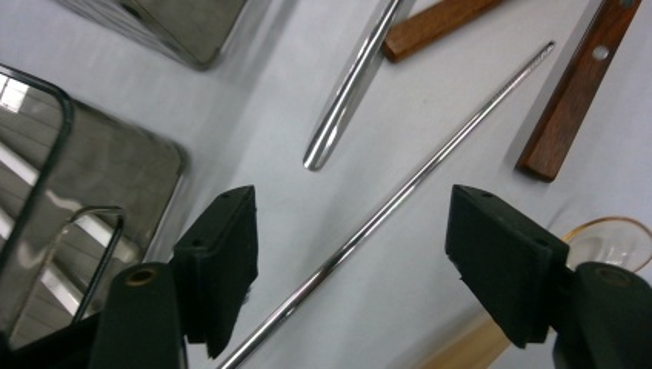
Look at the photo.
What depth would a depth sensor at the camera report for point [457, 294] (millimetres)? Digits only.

155

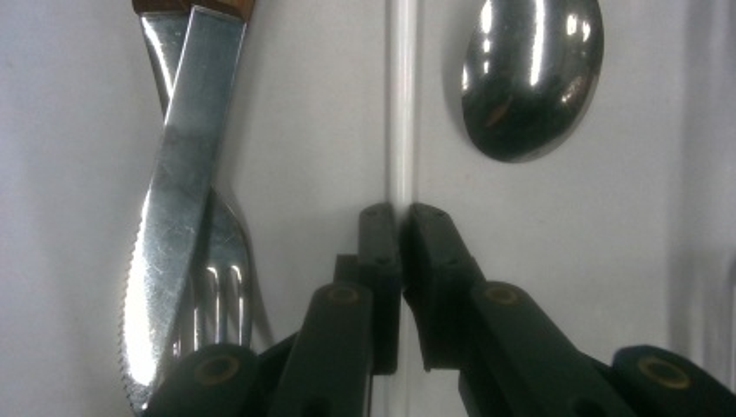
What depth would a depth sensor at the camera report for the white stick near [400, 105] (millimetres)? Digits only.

105

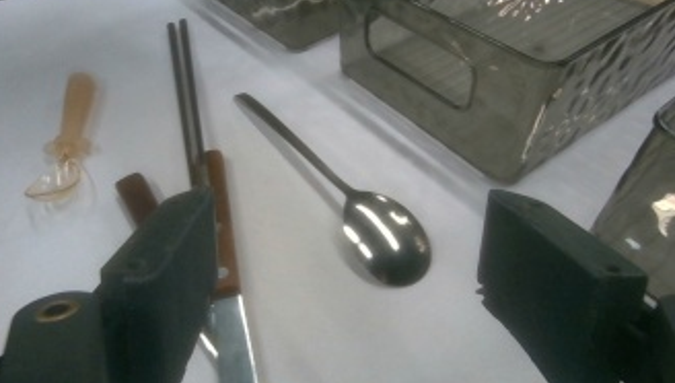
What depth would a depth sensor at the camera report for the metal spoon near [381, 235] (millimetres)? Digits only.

217

